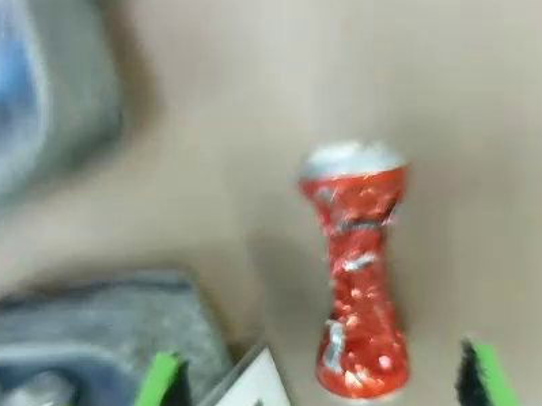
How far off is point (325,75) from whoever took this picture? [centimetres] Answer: 24.3 centimetres or so.
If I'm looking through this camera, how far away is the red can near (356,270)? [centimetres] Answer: Depth: 21.7 centimetres.
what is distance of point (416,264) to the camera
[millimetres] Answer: Around 261 millimetres.
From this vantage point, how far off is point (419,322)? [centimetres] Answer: Depth: 26.9 centimetres.
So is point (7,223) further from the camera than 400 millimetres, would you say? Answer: no
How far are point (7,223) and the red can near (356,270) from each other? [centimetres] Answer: Around 22.7 centimetres, point to point.
